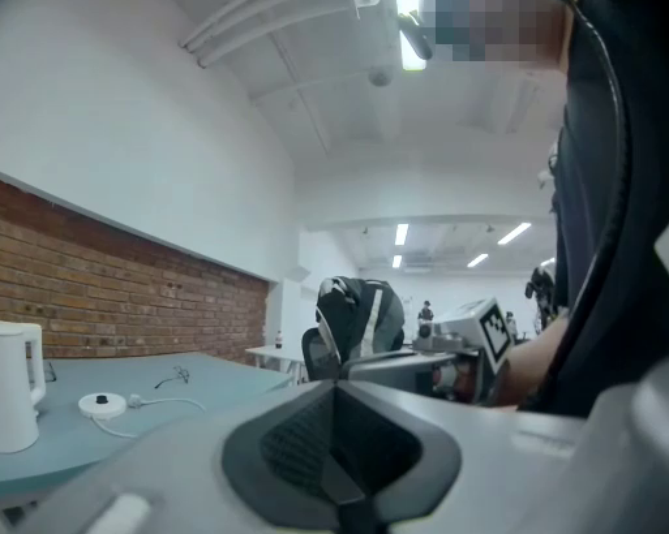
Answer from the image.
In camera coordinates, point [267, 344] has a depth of 1.90 metres.
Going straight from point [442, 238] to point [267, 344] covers 4.17 metres.
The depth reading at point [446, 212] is 1.94 metres.
